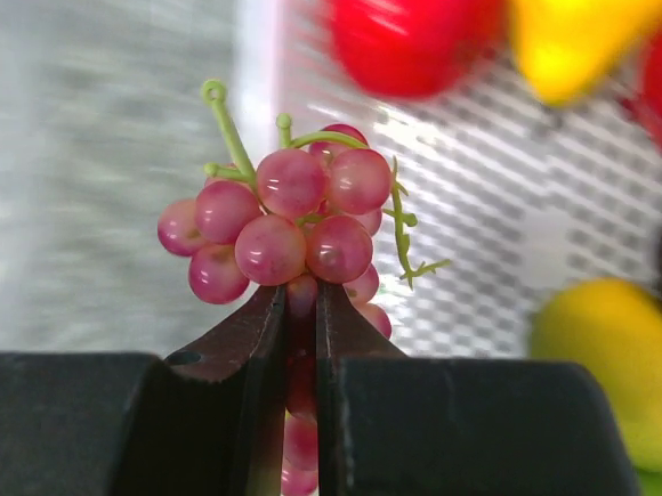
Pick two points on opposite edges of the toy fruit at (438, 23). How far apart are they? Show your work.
Physical span ≈ 7.2 cm
Edges: (332, 23), (503, 23)
Apparent span = 503 - 332 = 171 px
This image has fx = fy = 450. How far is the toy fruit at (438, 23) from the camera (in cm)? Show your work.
Distance = focal length × physical span / apparent span = 450 × 7.2 / 171 = 18.9 cm
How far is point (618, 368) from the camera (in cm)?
16.0
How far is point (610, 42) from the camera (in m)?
0.175
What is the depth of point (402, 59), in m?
0.186
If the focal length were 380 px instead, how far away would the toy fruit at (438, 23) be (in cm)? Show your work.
Distance = focal length × physical span / apparent span = 380 × 7.2 / 171 = 16.0 cm
